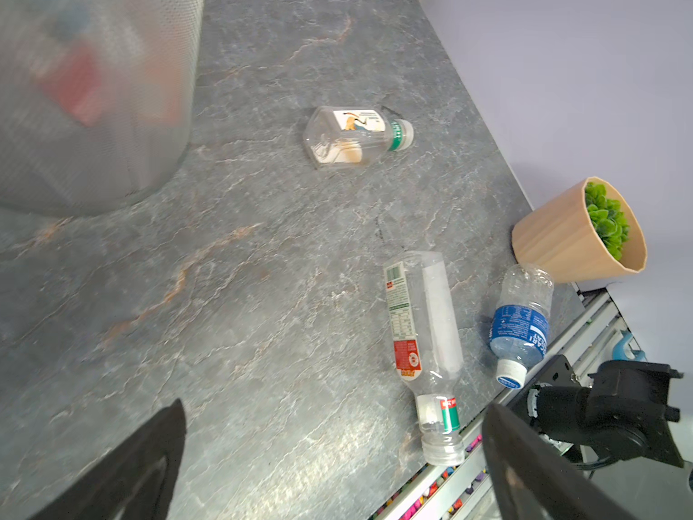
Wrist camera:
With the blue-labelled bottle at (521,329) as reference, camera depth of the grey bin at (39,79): closer.
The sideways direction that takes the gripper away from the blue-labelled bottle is left.
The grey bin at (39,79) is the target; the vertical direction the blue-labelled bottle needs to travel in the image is up.
